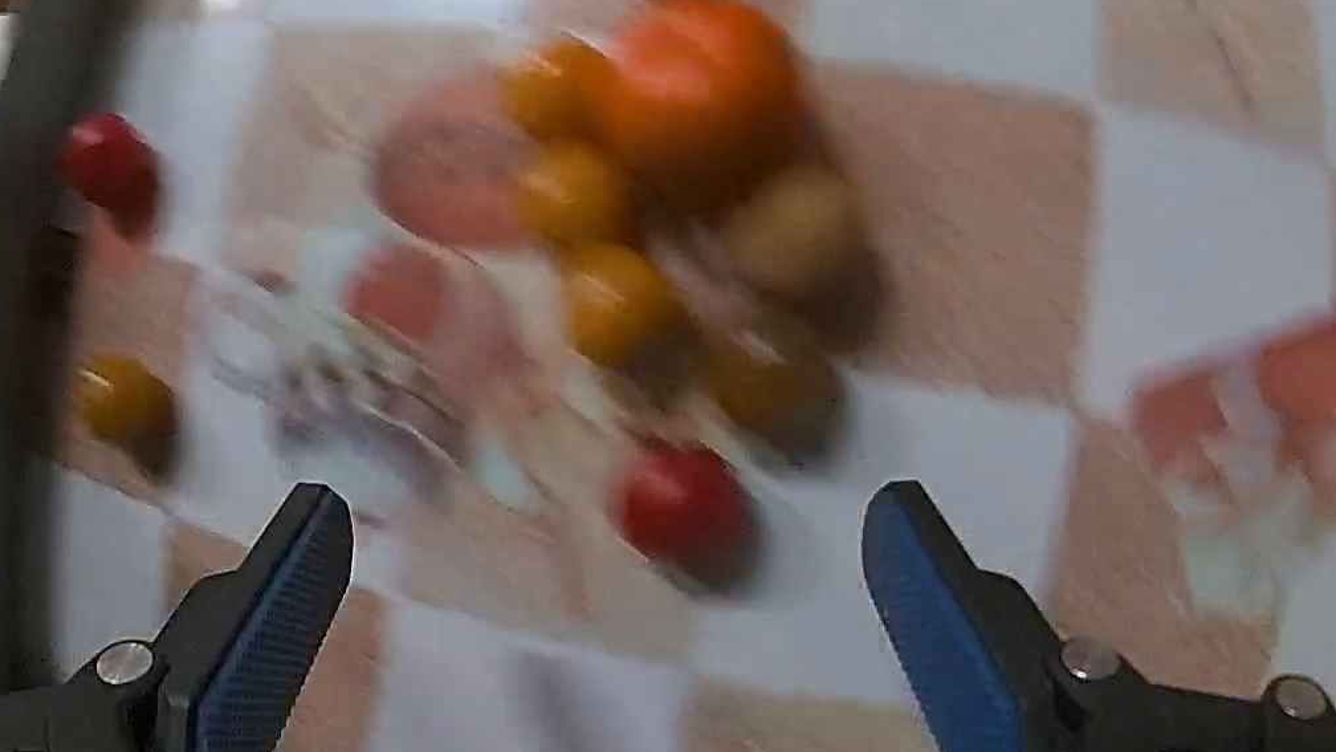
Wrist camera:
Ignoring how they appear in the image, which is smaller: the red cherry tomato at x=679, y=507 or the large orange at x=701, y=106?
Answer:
the red cherry tomato
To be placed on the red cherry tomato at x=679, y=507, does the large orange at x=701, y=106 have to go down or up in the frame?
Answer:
down
